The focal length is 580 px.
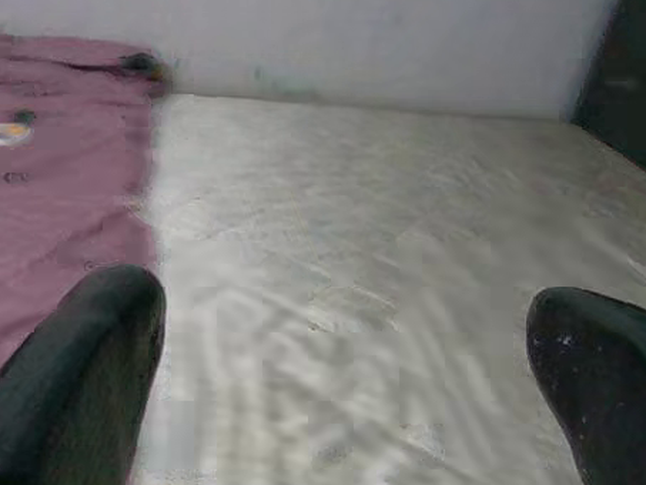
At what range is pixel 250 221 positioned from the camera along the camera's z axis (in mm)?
902

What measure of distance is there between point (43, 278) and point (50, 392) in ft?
2.192

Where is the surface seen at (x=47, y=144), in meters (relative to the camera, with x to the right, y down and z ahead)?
(-0.447, -0.158, 0.940)

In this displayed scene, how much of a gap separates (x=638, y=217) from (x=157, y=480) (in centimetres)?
104.1

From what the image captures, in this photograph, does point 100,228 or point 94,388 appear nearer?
point 94,388

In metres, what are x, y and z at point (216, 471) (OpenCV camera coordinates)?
(-0.096, 0.206, 0.513)

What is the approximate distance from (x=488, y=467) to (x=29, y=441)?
57.7 cm

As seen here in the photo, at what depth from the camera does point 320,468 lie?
534mm

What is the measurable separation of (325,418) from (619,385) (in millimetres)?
537

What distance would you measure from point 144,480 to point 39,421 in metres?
0.489

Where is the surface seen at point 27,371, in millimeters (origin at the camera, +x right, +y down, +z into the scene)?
(-34, 15, 67)

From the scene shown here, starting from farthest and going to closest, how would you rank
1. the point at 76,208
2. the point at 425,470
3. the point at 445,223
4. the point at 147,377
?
the point at 445,223, the point at 76,208, the point at 425,470, the point at 147,377

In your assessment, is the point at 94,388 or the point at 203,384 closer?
the point at 94,388

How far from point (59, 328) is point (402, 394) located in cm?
59.3

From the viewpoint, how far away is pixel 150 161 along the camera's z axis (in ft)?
3.342

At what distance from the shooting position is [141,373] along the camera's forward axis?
0.301ft

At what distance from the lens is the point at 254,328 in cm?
68.8

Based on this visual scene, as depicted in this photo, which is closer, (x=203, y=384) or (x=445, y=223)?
(x=203, y=384)

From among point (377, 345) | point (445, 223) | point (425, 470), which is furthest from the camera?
point (445, 223)

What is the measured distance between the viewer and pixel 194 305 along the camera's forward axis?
0.708 meters

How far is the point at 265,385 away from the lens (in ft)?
2.012

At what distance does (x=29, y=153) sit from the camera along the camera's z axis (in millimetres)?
908

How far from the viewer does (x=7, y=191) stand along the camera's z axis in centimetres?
81.6
